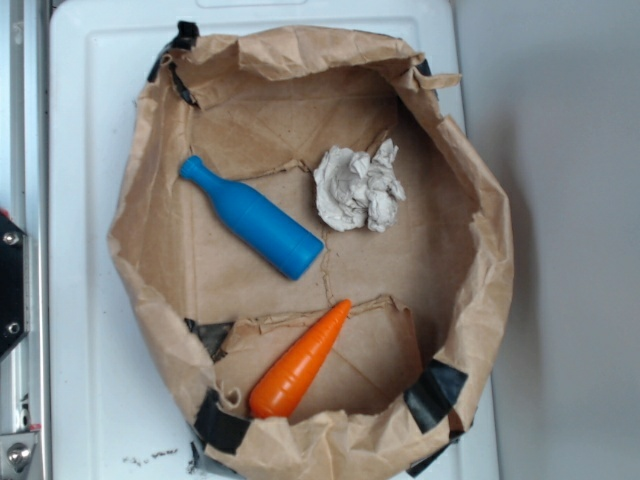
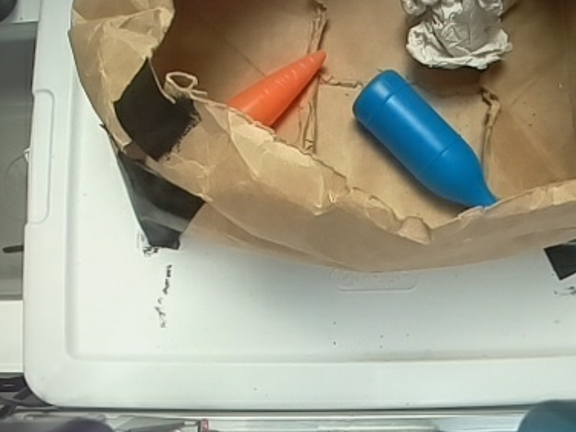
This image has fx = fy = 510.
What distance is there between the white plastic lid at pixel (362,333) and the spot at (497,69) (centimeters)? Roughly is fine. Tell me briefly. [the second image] approx 17 centimeters
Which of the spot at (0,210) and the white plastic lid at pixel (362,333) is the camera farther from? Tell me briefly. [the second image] The more distant is the spot at (0,210).
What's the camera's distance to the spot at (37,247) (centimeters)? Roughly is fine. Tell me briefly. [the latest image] 30 centimeters from the camera.
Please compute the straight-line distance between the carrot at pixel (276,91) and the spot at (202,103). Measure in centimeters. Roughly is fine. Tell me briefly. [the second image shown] ~12 centimeters
